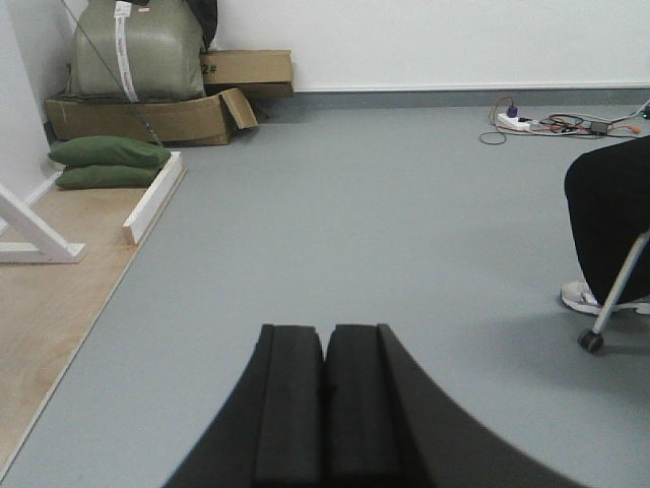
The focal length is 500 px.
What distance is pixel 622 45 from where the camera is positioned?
284.7cm

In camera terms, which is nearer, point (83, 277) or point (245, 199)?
point (83, 277)

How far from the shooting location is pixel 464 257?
172.2cm

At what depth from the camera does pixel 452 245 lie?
178.3cm

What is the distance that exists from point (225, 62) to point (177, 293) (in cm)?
155.4

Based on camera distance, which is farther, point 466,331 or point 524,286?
point 524,286

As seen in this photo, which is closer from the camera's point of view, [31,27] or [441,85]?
[31,27]

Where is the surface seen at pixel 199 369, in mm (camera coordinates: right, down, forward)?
(-323, 367, 1314)

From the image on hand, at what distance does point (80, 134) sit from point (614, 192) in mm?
2439

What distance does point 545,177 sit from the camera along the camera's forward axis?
7.306 feet

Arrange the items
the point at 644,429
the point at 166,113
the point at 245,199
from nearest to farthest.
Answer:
the point at 644,429 < the point at 245,199 < the point at 166,113

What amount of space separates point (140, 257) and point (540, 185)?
163.4 centimetres

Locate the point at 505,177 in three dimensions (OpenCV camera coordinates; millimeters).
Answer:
(798, -223, 2234)

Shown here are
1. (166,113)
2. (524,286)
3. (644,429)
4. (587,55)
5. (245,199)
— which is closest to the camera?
(644,429)

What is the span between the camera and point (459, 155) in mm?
2458

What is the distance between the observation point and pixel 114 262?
67.43 inches

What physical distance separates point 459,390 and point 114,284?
1.086 m

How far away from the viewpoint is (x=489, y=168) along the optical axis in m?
2.318

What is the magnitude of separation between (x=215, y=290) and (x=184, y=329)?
187mm

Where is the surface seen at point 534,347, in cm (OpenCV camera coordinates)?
(56.3, 31.9, 136.1)

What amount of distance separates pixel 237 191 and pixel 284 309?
0.816 metres

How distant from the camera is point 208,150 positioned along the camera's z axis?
2.560 metres

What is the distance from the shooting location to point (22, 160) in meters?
2.046
